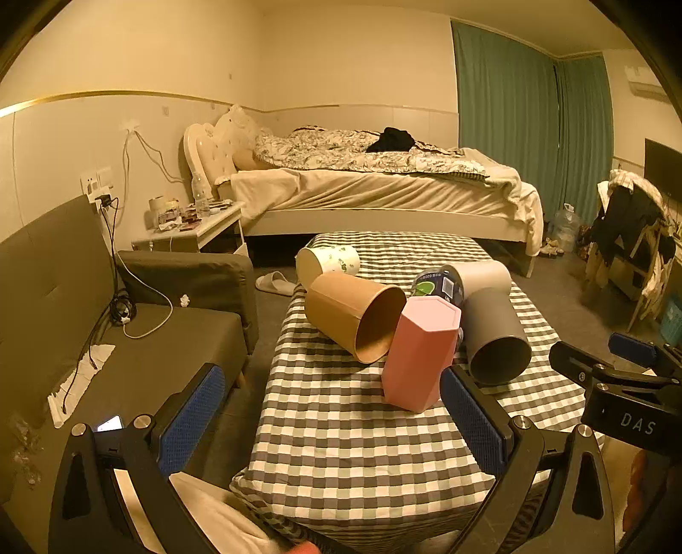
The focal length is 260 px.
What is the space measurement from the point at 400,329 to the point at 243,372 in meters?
0.808

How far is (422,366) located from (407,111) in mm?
2880

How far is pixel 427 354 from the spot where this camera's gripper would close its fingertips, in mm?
96

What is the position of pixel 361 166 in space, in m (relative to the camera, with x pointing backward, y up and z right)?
(-1.300, 0.673, 0.163)

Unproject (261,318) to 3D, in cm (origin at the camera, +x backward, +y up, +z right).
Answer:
(-114.8, -12.0, -31.2)

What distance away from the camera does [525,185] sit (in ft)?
3.805

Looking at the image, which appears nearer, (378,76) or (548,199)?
(378,76)

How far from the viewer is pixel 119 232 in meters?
0.817

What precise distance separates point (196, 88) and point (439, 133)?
7.726ft

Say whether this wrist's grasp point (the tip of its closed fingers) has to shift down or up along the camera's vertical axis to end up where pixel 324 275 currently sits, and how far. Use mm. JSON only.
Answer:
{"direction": "up", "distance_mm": 54}

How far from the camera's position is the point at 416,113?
2.196 meters

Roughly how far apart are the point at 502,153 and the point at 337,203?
245.2 centimetres

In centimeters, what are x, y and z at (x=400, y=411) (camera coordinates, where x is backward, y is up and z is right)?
(-22.1, -11.2, 6.5)

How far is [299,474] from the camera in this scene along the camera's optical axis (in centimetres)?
17.3

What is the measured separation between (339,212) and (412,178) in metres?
0.429

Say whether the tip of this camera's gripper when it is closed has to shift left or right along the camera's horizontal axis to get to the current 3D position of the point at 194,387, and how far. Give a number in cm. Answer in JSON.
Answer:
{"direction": "left", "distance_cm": 5.0}

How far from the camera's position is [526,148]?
2141 millimetres

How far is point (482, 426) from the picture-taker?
68 mm

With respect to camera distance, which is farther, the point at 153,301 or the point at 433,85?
the point at 433,85

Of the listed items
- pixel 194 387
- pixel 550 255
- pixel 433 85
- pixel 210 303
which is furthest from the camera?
pixel 433 85

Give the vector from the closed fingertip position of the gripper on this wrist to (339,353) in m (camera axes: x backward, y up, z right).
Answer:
(-0.161, -0.036, 0.009)

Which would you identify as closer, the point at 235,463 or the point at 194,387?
the point at 194,387

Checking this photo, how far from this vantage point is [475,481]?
0.486ft

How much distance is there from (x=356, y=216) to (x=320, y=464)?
1261mm

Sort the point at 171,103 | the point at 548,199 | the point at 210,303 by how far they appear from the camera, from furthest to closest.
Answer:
the point at 548,199, the point at 171,103, the point at 210,303

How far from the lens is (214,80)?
128.2cm

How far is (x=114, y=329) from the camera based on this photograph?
24.81 inches
